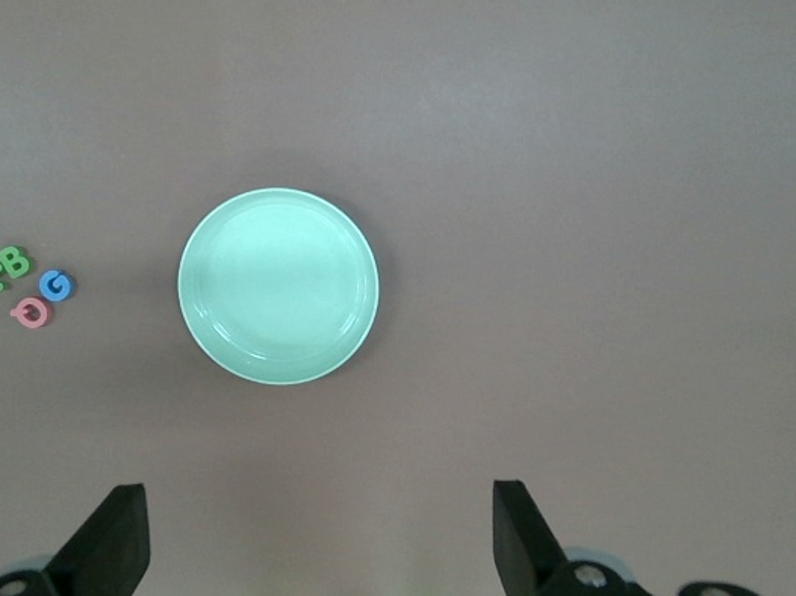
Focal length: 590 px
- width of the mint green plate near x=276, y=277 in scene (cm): 20
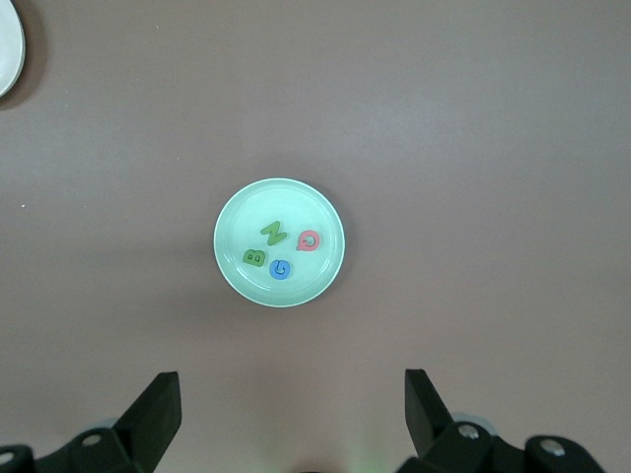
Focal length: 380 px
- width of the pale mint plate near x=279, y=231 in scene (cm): 20
